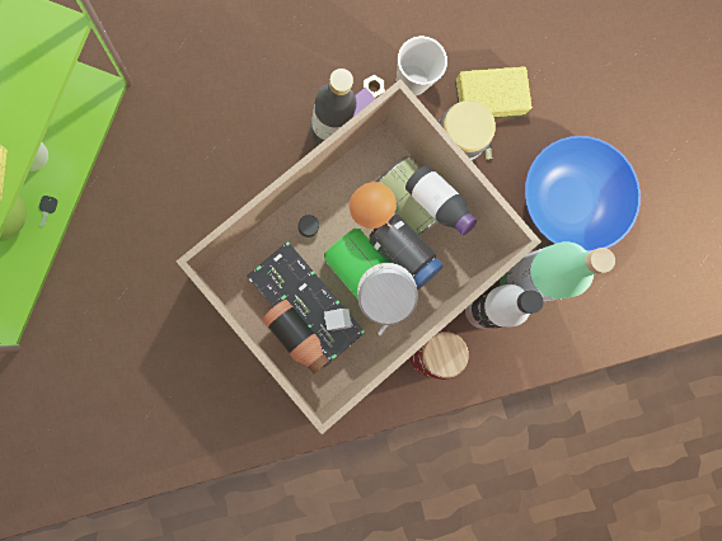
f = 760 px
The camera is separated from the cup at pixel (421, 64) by 122.4 cm.
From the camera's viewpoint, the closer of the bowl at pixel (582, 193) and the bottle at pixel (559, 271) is the bottle.
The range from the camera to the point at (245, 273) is 117.3 cm.
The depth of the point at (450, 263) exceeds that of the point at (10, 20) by 27.8 cm.
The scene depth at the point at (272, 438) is 115.5 cm.
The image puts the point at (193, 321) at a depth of 115.9 cm.
